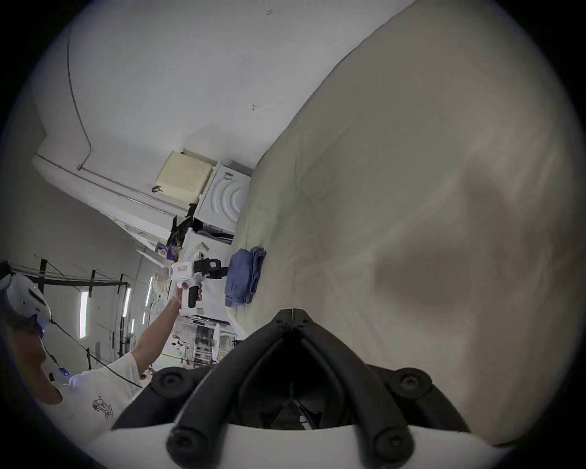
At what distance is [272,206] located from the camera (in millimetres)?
538

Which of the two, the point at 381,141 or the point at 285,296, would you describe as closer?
the point at 381,141

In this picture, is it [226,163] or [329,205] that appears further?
[226,163]

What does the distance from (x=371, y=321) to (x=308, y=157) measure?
39.3cm

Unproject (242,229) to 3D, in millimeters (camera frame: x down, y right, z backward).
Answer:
(-27, -267, -895)

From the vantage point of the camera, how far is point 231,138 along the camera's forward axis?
123.1 centimetres

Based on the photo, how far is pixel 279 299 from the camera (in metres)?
0.322

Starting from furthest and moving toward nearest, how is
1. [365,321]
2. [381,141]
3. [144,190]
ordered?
[144,190] > [381,141] > [365,321]

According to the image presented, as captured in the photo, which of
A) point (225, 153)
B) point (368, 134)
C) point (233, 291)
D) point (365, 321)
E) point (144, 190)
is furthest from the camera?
point (144, 190)

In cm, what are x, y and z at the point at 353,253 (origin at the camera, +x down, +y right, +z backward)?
(2.2, 7.2, -19.7)

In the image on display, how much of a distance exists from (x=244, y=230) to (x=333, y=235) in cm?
68.3

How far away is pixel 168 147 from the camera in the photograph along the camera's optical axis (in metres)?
1.325

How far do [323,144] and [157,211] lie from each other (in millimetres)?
2184

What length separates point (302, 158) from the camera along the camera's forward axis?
1.467 feet

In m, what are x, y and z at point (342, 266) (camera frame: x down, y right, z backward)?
(0.039, 0.061, -0.206)

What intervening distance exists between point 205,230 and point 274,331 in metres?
1.314

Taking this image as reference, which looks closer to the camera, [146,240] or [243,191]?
[243,191]

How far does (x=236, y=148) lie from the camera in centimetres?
133.4

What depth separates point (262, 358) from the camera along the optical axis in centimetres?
6.1

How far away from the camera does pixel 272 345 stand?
0.070 m

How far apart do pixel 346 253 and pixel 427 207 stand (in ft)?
0.358

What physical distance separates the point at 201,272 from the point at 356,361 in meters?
0.591

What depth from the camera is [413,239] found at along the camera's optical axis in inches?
5.33
